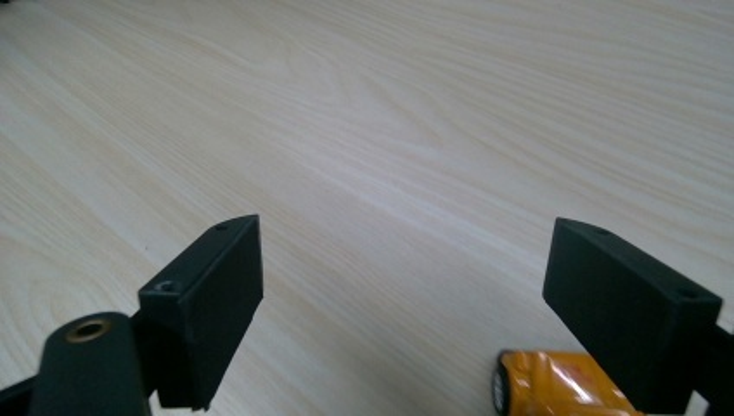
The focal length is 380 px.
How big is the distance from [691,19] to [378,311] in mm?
271

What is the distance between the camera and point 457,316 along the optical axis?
0.495 feet

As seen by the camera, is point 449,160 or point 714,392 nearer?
point 714,392

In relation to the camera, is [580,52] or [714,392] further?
[580,52]

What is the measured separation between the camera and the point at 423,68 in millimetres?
224

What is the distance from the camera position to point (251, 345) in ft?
0.49

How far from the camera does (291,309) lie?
15.5cm

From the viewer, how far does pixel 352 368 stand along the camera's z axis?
14.3 cm

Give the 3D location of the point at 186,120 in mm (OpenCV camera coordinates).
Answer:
(-101, -50, 210)

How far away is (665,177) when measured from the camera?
0.18m

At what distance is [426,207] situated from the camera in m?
0.18

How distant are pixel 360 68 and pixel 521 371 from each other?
0.593 feet

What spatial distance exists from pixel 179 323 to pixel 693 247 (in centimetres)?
20.0

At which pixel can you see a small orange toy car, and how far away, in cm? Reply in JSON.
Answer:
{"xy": [554, 382], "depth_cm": 11.9}

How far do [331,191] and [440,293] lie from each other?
0.07m

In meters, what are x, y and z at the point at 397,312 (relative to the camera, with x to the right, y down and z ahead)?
(0.013, 0.042, 0.153)

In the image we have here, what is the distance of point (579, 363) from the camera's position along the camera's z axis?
0.12 m
